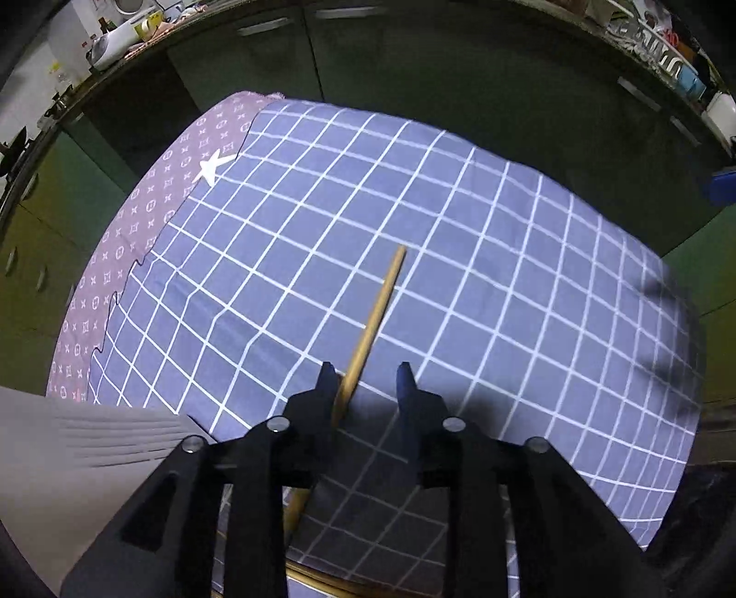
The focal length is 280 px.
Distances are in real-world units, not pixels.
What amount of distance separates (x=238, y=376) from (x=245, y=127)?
207mm

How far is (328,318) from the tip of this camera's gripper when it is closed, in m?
0.03

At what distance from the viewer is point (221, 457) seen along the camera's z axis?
70 millimetres

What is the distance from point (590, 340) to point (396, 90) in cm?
61.3

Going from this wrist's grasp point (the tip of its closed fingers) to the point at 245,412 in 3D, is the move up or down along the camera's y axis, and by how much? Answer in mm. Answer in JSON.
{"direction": "down", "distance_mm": 21}

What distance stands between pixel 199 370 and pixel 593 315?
0.750 feet

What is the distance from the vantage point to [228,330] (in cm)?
14.1

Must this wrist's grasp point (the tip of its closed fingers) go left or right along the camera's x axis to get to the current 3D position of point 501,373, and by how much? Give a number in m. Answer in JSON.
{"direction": "right", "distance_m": 0.067}

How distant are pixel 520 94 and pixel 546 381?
590mm

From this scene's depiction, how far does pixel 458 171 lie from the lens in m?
0.16

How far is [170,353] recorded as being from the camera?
0.458 feet

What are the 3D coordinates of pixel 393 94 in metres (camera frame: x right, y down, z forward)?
(0.064, -0.460, 0.503)

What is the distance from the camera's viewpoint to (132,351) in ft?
0.47

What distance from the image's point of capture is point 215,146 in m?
0.20

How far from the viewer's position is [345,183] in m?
0.16

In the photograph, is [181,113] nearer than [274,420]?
No

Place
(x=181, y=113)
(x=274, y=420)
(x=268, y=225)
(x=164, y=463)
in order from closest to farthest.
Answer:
1. (x=164, y=463)
2. (x=274, y=420)
3. (x=268, y=225)
4. (x=181, y=113)

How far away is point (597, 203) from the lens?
22.34 inches

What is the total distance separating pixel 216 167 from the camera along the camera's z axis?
0.18 meters

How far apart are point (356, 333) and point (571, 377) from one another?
0.12m

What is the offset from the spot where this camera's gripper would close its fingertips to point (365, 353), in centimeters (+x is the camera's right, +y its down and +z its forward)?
(0.0, -1.1, 0.0)

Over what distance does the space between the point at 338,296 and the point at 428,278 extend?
0.152 feet

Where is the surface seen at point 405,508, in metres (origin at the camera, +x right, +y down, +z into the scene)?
(0.020, 0.098, 0.107)

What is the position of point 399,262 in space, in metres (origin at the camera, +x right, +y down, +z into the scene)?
(0.018, -0.020, 0.145)

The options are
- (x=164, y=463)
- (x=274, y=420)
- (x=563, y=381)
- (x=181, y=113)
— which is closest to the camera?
(x=164, y=463)

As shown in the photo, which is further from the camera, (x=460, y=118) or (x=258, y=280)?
(x=460, y=118)

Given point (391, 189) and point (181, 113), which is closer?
point (391, 189)
